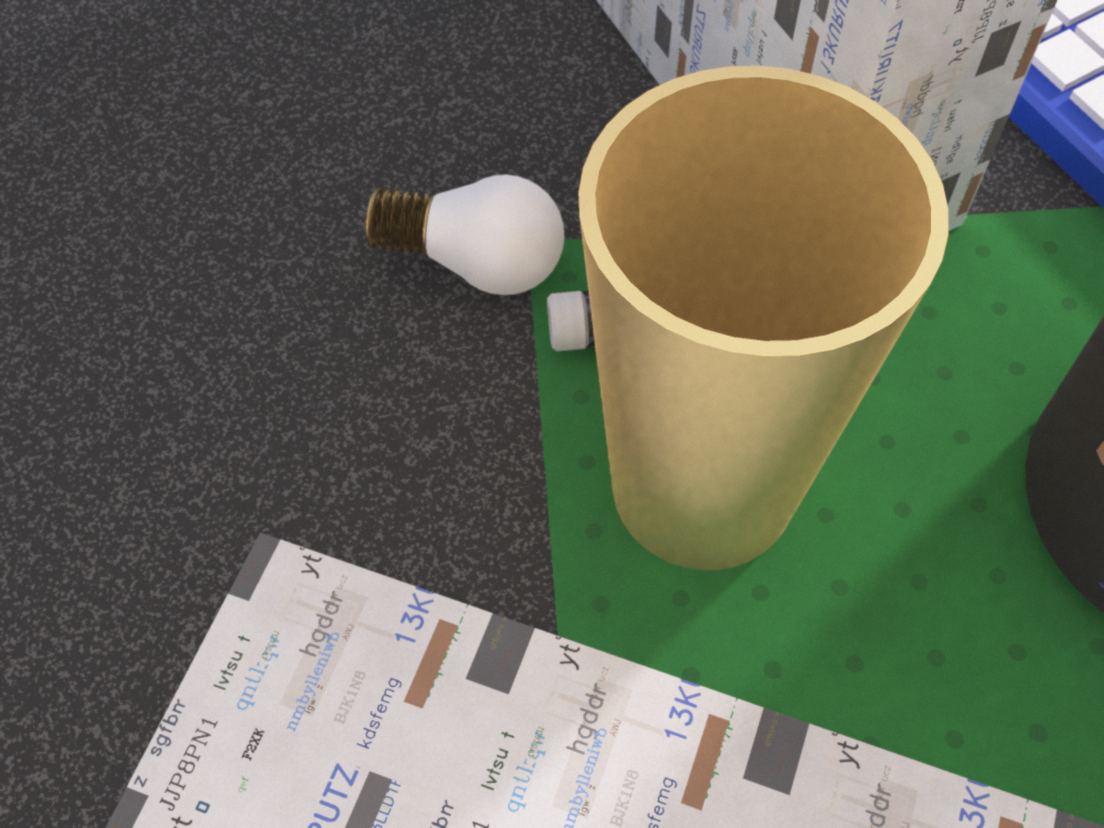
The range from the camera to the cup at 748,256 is 29.3 centimetres.
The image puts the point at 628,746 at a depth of 30.3 centimetres.
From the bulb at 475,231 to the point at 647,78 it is 9.9 centimetres.
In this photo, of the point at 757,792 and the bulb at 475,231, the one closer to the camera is the point at 757,792.
